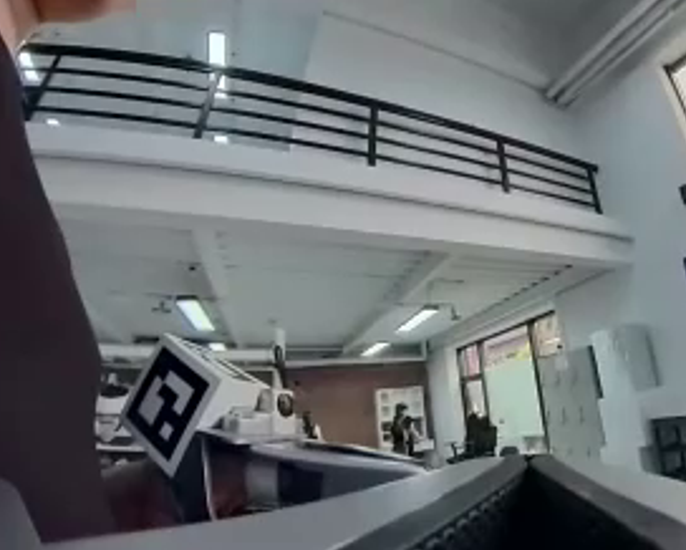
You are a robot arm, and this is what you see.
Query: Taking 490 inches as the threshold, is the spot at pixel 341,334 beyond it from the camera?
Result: No
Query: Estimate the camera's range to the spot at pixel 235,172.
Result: Approx. 252.2 centimetres
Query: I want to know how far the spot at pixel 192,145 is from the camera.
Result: Approx. 249.3 centimetres
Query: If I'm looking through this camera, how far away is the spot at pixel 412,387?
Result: Approx. 663.0 centimetres
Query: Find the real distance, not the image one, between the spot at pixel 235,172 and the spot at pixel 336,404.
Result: Approx. 492.1 centimetres
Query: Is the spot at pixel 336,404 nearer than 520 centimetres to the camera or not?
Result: No
